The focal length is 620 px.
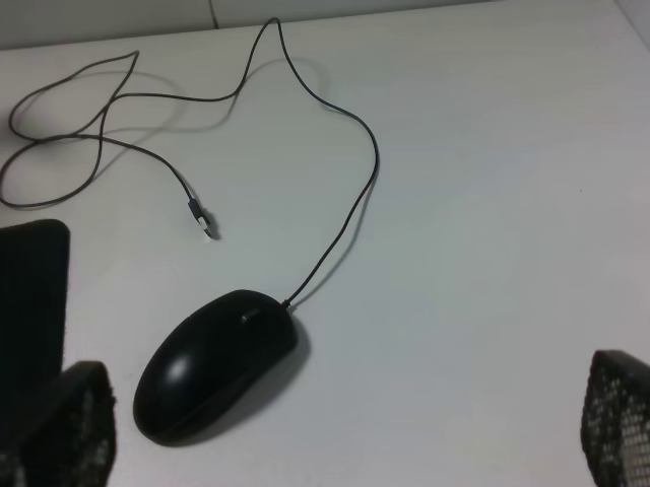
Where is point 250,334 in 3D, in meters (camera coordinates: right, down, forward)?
(-0.048, 0.056, 0.384)

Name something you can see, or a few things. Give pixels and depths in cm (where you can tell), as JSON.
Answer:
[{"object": "mouse cable", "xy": [338, 235]}, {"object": "black mouse", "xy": [218, 364], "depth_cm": 36.8}]

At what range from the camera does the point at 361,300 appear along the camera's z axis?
435 millimetres

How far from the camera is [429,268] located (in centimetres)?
45.1

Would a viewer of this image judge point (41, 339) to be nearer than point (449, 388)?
No

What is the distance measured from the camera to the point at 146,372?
0.37 meters

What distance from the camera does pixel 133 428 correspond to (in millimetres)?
383

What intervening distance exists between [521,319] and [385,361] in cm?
9.9

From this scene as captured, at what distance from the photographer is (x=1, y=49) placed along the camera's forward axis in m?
0.64

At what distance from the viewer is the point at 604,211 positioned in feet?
1.57

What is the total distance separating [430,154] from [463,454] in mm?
255

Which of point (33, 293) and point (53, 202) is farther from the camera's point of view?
point (53, 202)

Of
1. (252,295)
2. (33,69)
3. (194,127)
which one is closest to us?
(252,295)

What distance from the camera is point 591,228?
0.47 m

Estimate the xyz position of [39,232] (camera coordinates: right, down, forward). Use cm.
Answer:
(-22.2, -0.9, 48.1)

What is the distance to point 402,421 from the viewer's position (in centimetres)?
37.9

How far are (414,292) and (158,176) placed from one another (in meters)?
0.24

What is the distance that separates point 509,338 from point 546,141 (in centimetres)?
20.1
